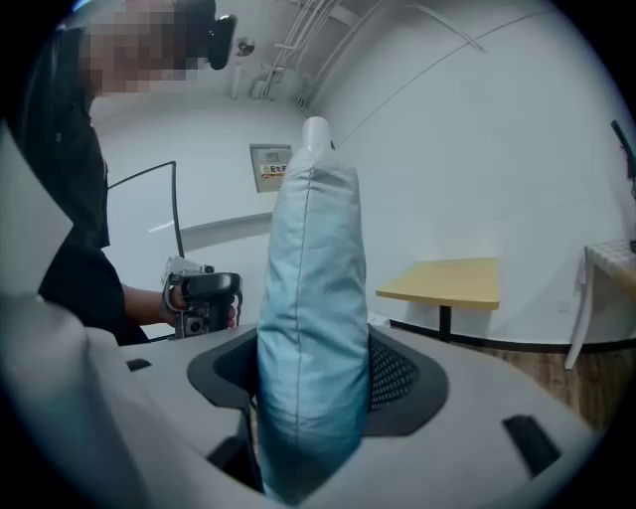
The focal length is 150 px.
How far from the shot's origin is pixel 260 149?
1.344 meters

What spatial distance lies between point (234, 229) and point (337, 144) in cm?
148.3

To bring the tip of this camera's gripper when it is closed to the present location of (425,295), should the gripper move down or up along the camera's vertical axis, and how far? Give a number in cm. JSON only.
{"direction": "down", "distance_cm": 14.6}

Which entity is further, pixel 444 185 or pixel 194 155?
pixel 194 155

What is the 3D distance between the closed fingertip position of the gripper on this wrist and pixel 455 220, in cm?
123.5

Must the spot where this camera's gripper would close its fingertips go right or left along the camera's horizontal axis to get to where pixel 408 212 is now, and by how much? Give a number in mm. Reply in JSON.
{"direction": "right", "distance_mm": 758}

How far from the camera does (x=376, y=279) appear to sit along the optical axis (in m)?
1.591

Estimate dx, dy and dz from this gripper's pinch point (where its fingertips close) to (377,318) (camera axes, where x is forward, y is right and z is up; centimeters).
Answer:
(132.8, 61.3, -64.0)

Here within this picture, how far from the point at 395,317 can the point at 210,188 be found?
86.44 inches

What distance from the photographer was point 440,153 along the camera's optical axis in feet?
2.546

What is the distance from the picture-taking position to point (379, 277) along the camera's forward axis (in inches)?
61.08

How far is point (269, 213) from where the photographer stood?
1.336 m

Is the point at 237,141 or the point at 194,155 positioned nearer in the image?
the point at 194,155

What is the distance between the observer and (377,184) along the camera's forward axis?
1.305m

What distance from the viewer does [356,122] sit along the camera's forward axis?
49.49 inches

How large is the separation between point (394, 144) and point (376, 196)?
19.53 inches

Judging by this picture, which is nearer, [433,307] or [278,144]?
[433,307]

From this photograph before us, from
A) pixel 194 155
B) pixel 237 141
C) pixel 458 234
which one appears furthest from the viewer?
pixel 237 141

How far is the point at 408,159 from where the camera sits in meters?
0.990

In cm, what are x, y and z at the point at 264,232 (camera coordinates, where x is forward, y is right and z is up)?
(137.5, -51.4, 19.1)

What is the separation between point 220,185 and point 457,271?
1862mm

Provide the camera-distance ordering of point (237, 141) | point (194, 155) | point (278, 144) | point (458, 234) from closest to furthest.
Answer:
point (458, 234) → point (194, 155) → point (237, 141) → point (278, 144)

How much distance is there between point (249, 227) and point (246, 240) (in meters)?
0.125

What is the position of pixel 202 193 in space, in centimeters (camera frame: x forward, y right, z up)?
(104.2, -99.2, 50.1)

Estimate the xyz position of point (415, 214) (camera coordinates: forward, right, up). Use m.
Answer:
(1.075, 0.785, 0.308)

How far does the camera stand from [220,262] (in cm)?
116.3

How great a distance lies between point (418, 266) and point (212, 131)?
225.8 centimetres
